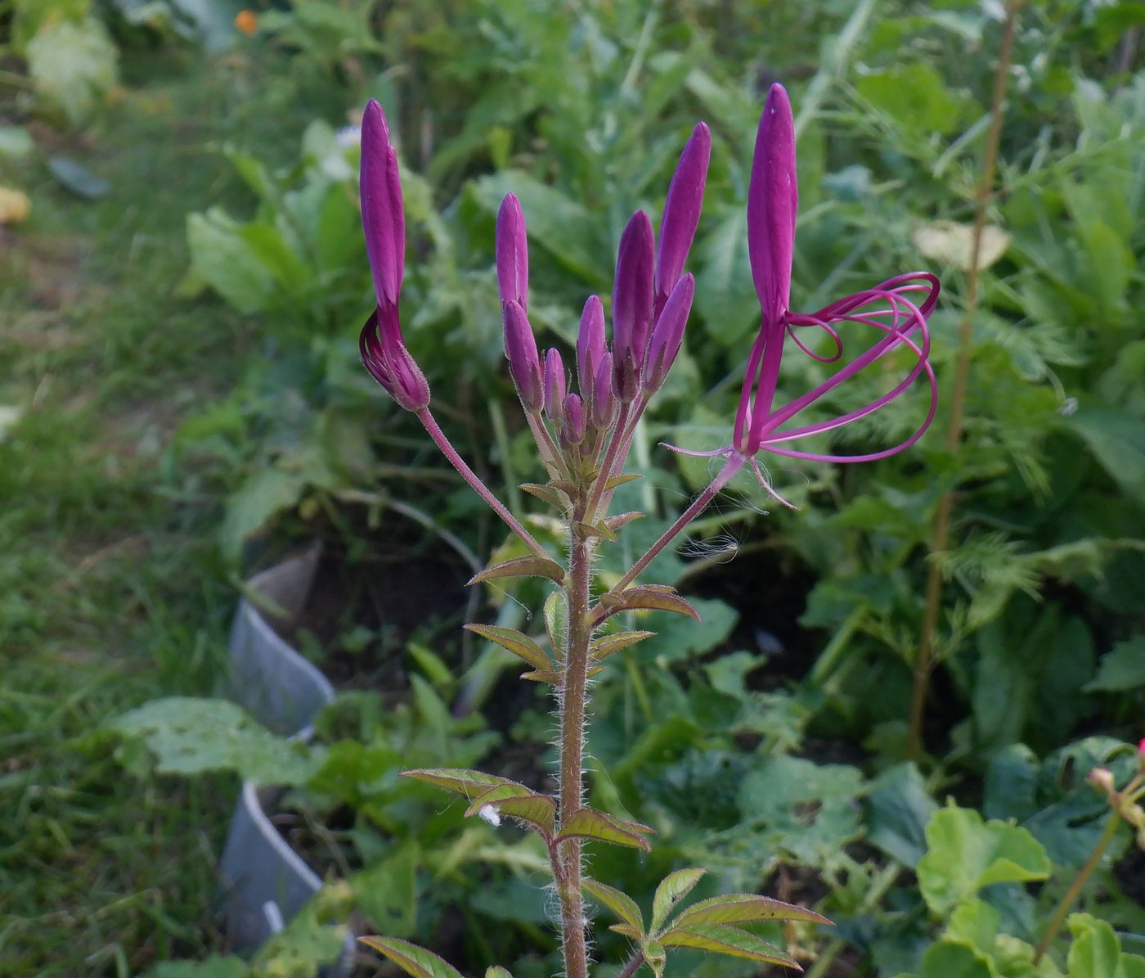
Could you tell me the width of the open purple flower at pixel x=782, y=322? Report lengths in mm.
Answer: 30mm
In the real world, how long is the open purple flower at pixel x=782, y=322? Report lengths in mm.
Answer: 63mm
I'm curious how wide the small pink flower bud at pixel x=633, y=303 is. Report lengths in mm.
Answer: 6mm
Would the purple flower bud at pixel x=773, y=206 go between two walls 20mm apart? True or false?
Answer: true
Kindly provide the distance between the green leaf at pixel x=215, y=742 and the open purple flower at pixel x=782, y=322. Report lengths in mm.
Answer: 265mm
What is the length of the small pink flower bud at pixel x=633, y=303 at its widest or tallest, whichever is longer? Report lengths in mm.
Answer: 32mm
